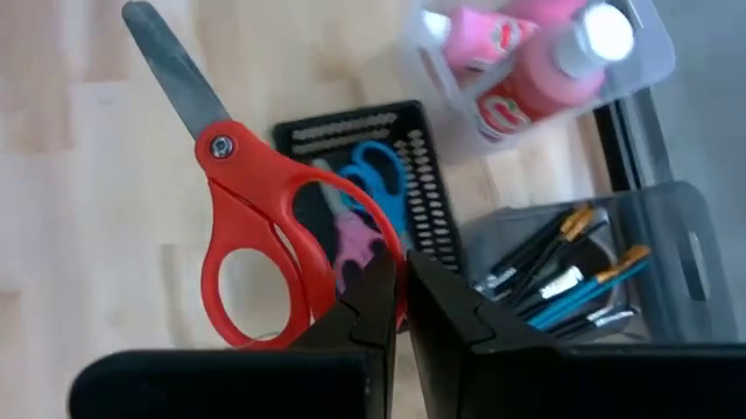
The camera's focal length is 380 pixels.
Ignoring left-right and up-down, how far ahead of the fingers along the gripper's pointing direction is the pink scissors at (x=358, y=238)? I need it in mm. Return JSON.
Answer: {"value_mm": 179}
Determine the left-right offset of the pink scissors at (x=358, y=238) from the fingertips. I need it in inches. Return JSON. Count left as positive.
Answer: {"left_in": 0.8}
